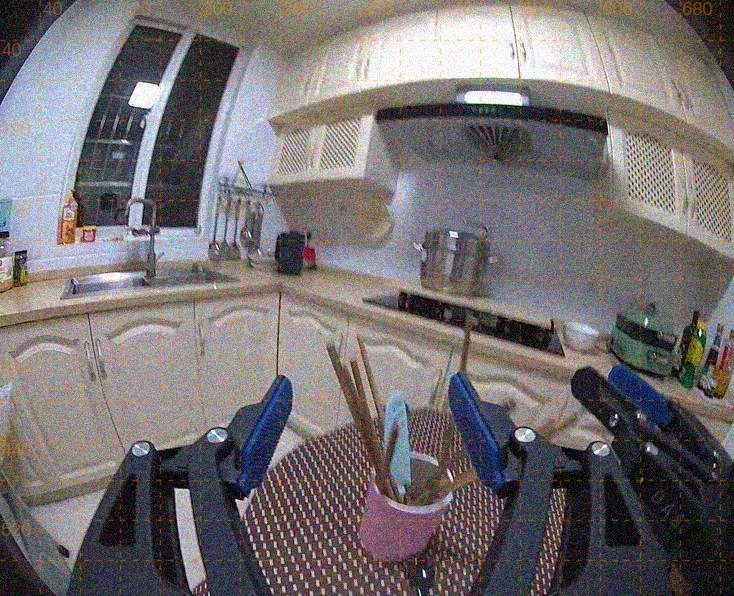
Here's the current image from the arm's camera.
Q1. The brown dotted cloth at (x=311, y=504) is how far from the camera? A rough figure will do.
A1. 0.27 meters.

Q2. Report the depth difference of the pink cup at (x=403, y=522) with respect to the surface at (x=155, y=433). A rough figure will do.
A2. -0.59 meters.

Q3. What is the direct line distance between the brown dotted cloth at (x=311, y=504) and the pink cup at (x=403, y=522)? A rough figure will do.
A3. 0.14 meters.

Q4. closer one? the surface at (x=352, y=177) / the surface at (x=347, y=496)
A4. The surface at (x=347, y=496).

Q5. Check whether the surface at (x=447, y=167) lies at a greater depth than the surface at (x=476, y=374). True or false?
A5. True.

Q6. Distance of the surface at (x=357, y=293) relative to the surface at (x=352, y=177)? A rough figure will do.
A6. 0.56 meters.

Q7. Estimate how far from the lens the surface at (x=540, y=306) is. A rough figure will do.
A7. 1.12 meters.

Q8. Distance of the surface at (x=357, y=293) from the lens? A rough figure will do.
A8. 1.19 meters.

